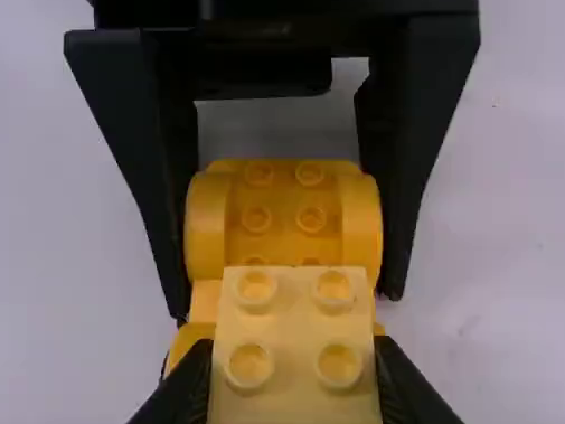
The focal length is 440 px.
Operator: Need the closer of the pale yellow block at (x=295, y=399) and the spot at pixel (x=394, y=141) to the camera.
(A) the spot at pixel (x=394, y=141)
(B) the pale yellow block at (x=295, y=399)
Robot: (B)
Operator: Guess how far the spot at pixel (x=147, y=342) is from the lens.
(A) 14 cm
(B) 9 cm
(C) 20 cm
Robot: (A)
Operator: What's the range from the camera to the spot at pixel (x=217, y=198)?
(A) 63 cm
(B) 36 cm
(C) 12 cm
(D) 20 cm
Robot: (C)
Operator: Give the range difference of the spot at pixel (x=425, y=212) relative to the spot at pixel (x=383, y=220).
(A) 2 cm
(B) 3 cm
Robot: (B)
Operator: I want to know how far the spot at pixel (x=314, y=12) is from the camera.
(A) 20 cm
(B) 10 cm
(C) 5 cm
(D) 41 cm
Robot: (B)
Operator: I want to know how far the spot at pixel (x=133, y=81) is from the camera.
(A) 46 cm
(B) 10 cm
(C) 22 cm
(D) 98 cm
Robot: (B)
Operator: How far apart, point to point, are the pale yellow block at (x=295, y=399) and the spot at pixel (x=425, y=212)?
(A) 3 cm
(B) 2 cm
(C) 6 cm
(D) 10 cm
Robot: (D)
